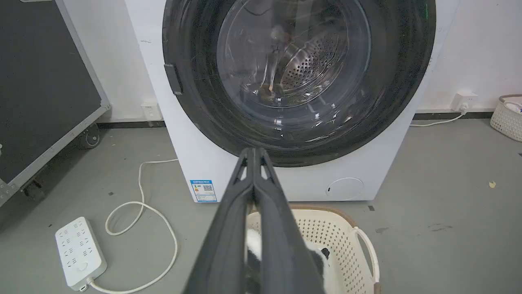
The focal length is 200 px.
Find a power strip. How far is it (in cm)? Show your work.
Position in the image: (84, 264)
Edges: (61, 262), (98, 246)
Span in the image = √((98 − 61)² + (262 − 246)²) = 40 px
True span ≈ 10.7 cm
Depth = focal length × true span / span in the image = 200 × 10.7 / 40 = 53.5 cm
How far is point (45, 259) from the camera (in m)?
0.570
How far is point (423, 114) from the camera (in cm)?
103.6
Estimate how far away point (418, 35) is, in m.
0.324
